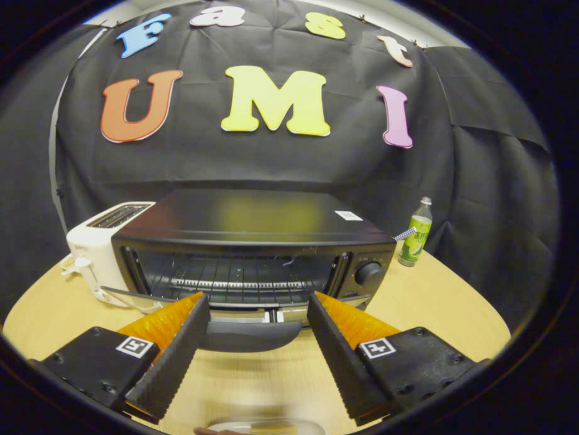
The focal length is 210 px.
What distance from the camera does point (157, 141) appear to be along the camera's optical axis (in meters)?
0.49

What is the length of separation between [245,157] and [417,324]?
2.074 feet

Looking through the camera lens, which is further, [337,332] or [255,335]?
[255,335]

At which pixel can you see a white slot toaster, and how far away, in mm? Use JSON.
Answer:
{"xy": [102, 247], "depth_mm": 188}

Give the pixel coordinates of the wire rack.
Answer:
(237,281)

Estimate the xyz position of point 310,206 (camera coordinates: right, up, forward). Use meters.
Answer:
(0.032, 0.019, 0.313)

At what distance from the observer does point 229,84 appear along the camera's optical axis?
510 millimetres

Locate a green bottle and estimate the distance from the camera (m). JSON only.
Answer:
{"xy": [416, 240], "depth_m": 0.450}

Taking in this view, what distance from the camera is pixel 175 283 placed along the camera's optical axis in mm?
288

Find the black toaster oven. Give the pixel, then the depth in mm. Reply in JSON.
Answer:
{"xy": [256, 221], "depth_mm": 233}

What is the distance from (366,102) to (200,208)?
2.384 feet

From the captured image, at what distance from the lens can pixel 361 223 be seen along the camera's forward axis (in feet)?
0.85

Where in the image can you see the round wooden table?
(438, 310)

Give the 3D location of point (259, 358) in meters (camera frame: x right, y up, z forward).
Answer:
(-0.033, -0.218, 0.214)

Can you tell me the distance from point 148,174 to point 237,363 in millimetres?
602

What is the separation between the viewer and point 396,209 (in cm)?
75.0

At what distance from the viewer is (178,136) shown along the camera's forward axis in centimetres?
50.2

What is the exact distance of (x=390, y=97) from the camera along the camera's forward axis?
61.2 centimetres

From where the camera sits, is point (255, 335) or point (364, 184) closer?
point (255, 335)

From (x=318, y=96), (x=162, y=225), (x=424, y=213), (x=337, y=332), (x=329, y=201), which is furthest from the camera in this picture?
(x=318, y=96)

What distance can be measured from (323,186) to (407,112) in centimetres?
57.4

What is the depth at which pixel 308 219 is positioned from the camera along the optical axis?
0.26 m
